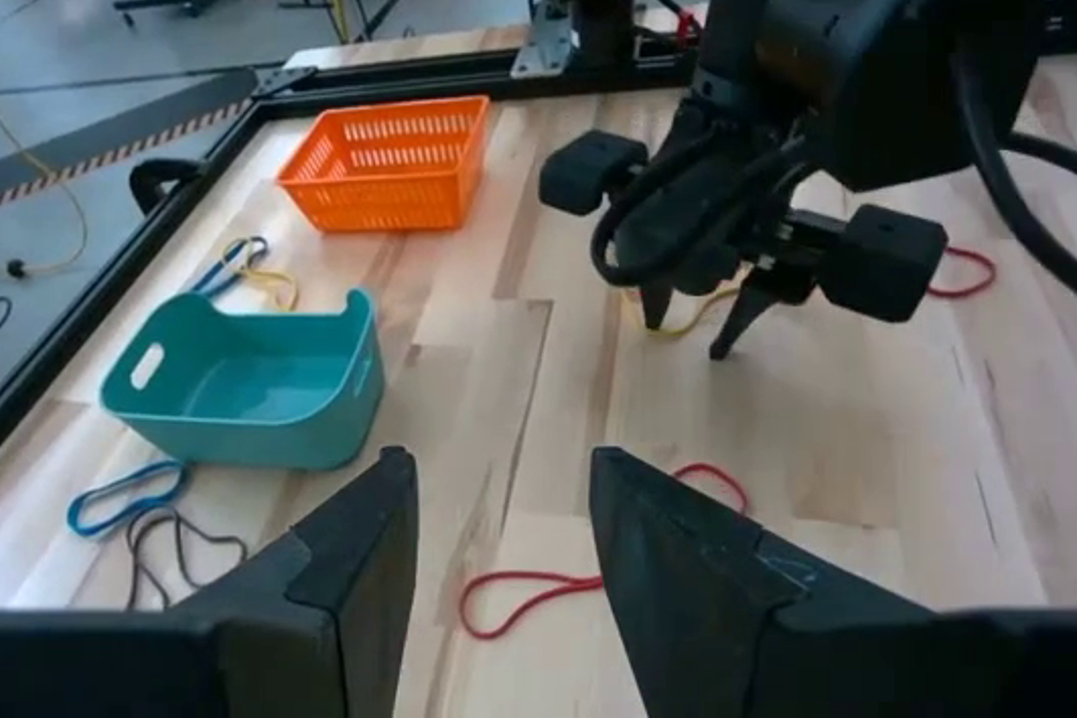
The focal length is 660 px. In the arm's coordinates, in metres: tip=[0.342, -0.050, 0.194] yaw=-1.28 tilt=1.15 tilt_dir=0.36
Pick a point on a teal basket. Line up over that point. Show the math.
Teal basket: at (244, 390)
Spot straight below the gripper: below the image
Error right in the image: about -0.179 m
Error up in the image: about 0.229 m
Image right, in the arm's axes = (cos(yaw), sin(yaw)) = (cos(-1.28), sin(-1.28)) = (0.287, -0.958)
Image up, in the arm's axes = (-sin(yaw), cos(yaw)) = (0.958, 0.287)
Move = error right * image right + error up * image up = -0.179 * (0.287, -0.958) + 0.229 * (0.958, 0.287) = (0.168, 0.237) m
Goal = tip + move = (0.342, -0.050) + (0.168, 0.237) = (0.510, 0.187) m
Distance to move = sqrt(0.168^2 + 0.237^2) = 0.291 m
Lined up before the move (within 0.02 m)? 0.291 >= 0.02, so no
